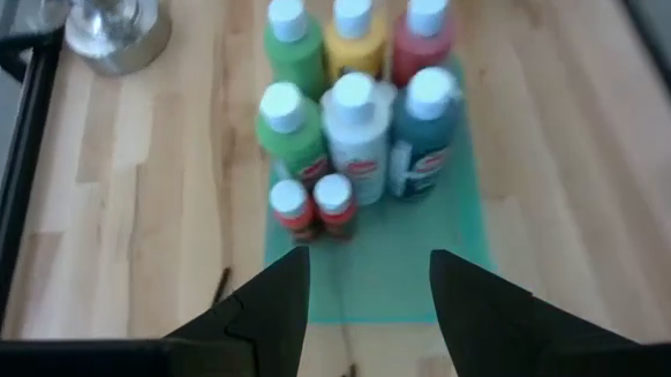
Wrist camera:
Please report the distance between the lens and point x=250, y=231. 38.8 cm.
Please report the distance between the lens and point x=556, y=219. 36.4 cm.
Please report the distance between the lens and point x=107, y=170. 43.3 cm.
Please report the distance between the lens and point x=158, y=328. 35.9 cm.
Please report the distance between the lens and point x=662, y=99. 40.2 cm.
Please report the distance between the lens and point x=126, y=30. 46.5 cm.
